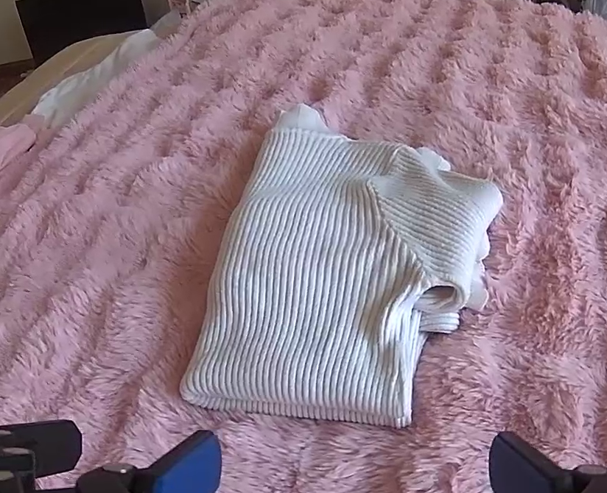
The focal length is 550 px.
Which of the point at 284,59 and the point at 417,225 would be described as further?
the point at 284,59

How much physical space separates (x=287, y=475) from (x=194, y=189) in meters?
0.308

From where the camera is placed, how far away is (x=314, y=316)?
368 millimetres

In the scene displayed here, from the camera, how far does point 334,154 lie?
1.684 ft

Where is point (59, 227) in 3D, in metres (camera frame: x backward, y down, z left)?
(-0.519, -0.025, 0.247)

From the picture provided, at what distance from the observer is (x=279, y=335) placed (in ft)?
1.194

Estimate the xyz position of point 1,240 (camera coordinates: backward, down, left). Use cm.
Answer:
(-52.1, -1.6, 32.1)

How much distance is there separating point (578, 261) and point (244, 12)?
2.198 ft

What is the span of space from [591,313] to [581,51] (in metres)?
0.519

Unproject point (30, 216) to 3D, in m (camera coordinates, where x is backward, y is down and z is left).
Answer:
(-0.542, -0.039, 0.294)

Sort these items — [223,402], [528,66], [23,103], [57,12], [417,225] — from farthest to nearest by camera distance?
[57,12]
[23,103]
[528,66]
[417,225]
[223,402]

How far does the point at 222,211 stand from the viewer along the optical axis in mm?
515

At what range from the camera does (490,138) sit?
528 mm

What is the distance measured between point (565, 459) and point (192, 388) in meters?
0.246

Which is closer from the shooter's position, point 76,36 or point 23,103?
point 23,103

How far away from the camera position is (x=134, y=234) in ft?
1.632

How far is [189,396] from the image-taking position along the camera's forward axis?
36.1 cm

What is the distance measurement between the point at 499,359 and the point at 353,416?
0.109 m

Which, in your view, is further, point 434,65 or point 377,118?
point 434,65

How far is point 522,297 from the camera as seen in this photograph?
0.387 meters

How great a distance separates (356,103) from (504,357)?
0.365 metres

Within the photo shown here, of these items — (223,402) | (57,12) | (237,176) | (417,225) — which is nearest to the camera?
(223,402)

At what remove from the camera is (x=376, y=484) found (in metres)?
0.305
